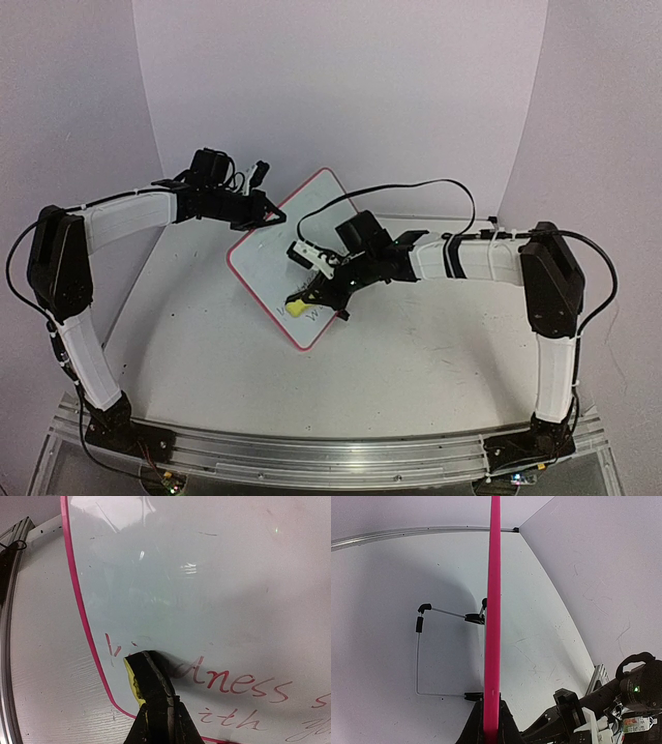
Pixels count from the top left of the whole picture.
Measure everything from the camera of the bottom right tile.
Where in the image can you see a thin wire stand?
(416,651)

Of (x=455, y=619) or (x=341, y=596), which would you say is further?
(x=455, y=619)

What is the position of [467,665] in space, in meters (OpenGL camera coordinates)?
(-0.049, -0.096, -0.337)

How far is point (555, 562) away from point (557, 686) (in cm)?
49.4

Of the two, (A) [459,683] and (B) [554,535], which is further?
(B) [554,535]

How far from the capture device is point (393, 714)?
220 mm

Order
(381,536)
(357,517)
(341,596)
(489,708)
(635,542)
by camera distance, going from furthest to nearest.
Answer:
(635,542), (381,536), (357,517), (341,596), (489,708)

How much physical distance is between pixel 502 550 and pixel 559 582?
0.988ft

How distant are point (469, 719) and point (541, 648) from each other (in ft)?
1.503

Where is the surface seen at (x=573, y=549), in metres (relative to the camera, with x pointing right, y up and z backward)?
(0.327, 0.273, -0.622)

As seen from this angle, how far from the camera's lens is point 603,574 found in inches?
22.87

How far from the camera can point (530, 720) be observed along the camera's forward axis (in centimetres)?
37.5

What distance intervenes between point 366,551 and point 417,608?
0.170 meters

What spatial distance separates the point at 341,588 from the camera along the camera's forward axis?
0.231 metres

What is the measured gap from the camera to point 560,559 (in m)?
0.674

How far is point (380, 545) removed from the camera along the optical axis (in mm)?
308

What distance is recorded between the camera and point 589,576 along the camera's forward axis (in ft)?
2.035

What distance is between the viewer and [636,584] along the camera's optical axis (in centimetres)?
50.3
